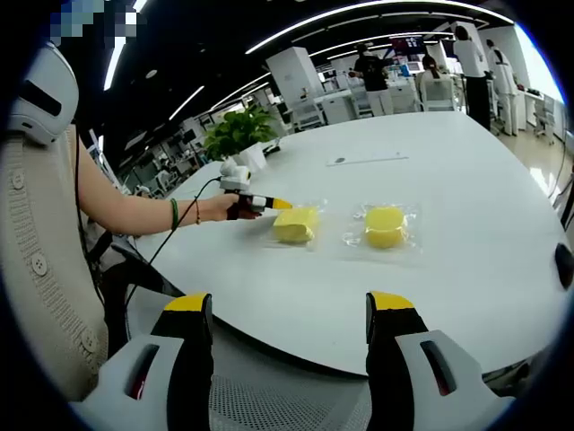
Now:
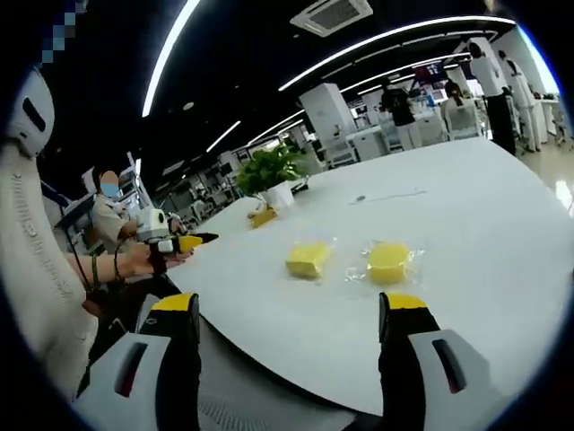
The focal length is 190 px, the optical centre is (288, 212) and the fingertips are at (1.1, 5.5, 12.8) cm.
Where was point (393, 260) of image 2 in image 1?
[390, 224]
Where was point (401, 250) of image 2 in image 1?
[396, 214]
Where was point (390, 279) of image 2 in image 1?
[389, 243]
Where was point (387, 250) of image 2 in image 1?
[383, 214]
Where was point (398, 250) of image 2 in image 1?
[394, 214]
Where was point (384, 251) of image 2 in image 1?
[380, 215]
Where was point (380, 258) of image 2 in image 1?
[377, 222]
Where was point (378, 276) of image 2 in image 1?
[376, 240]
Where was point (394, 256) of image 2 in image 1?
[390, 220]
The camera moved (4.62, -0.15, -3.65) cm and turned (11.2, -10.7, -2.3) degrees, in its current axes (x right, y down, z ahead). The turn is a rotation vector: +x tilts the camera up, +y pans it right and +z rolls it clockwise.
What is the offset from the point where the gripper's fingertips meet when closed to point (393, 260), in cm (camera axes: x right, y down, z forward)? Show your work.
Match in image 1: (390, 224)
Lens distortion: significant, but it mostly cancels in the depth
With the camera's turn undone = (390, 224) rotated by (-11.2, 10.7, 2.3) degrees = (445, 272)
Shift in x = 445 - 393 = 52 px
Pixels from centre = 445 - 288 = 157 px
Depth = (focal length · move right - pixels from centre · move ahead) / shift = (190 · 4.62 - 157 · (-3.65)) / 52 = (877.8 - (-573.05)) / 52 = 1450.85 / 52 = 27.9 cm
Right of the camera ≈ 17.8 cm
Down from the camera ≈ 8.2 cm
From the fingertips = (right, down, depth) - fingertips = (17.8, 8.2, 27.9) - (1.1, 5.5, 12.8) = (16.7, 2.7, 15.1) cm
Between the fingers? no
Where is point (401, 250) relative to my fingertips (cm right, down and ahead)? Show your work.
Match in image 1: (396, 214)
Lens distortion: significant, but it mostly cancels in the depth
With the camera's turn undone = (396, 214) rotated by (-11.2, 10.7, 2.3) degrees = (452, 261)
Shift in x = 452 - 401 = 51 px
Pixels from centre = 452 - 288 = 164 px
Depth = (focal length · move right - pixels from centre · move ahead) / shift = (190 · 4.62 - 164 · (-3.65)) / 51 = (877.8 - (-598.6)) / 51 = 1476.4 / 51 = 28.9 cm
Right of the camera ≈ 20.0 cm
Down from the camera ≈ 6.7 cm
From the fingertips = (right, down, depth) - fingertips = (20.0, 6.7, 28.9) - (1.1, 5.5, 12.8) = (18.9, 1.2, 16.1) cm
Between the fingers? no
